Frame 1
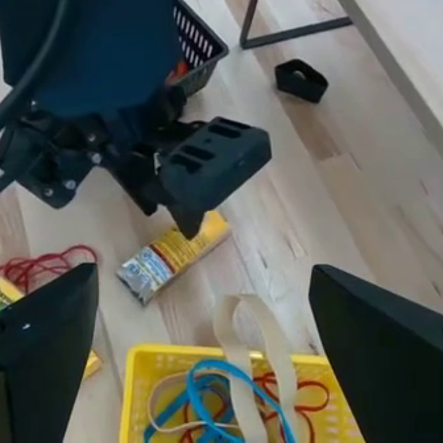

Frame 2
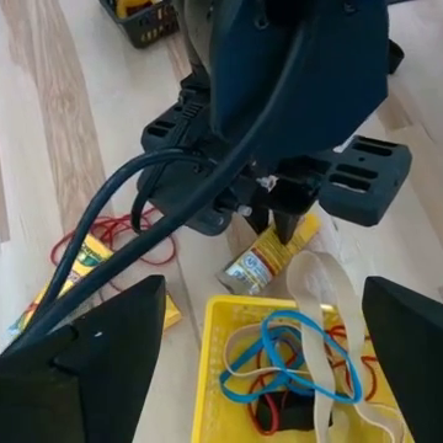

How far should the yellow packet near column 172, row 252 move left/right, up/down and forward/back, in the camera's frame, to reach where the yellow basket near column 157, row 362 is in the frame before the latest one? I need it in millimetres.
Left 10 millimeters, down 67 millimeters, back 51 millimeters.
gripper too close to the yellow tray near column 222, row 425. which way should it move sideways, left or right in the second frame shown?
Right.
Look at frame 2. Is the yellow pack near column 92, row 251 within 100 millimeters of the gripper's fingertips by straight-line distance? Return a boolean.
False
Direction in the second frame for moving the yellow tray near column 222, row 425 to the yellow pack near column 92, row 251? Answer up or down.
Up.
